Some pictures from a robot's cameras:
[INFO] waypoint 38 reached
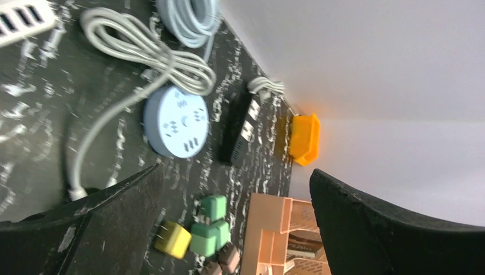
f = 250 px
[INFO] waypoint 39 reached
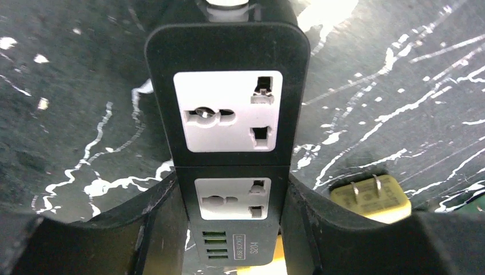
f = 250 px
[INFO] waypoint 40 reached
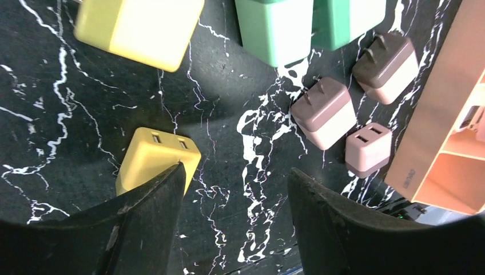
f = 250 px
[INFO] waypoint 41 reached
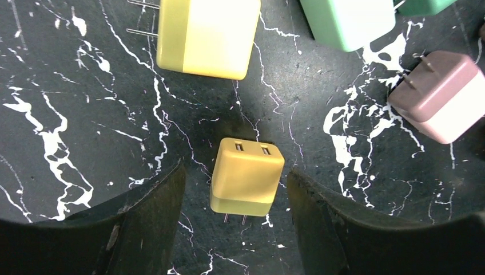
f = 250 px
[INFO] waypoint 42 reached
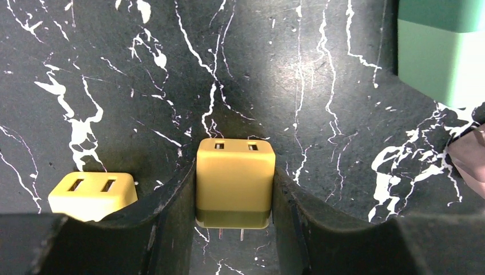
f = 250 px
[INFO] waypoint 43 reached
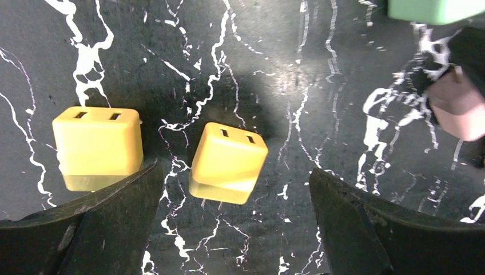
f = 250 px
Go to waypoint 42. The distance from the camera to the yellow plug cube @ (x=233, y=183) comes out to 125 mm.
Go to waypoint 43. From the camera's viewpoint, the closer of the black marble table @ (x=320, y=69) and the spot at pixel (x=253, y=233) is the black marble table @ (x=320, y=69).
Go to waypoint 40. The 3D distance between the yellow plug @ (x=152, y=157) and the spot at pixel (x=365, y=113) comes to 212 mm.
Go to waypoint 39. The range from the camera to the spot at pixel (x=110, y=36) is 98 mm.
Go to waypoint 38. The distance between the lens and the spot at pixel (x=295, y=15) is 489 mm.
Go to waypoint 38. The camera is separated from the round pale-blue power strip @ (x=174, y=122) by 346 mm.
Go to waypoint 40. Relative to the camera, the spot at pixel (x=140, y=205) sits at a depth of 85 mm.
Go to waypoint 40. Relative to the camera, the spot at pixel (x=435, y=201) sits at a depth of 321 mm.
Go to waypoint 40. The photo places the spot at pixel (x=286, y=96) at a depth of 195 mm.
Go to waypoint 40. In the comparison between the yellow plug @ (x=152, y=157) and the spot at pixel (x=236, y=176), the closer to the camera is the yellow plug @ (x=152, y=157).
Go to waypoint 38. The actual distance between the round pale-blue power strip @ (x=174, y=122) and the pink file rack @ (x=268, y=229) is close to 381 mm.
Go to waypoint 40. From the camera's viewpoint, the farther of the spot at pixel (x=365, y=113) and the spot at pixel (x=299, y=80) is the spot at pixel (x=365, y=113).
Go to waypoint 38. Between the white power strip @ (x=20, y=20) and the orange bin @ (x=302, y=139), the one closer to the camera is the white power strip.
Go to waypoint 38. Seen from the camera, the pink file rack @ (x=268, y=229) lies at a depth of 594 mm.
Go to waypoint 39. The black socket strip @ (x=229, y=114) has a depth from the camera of 88 mm.
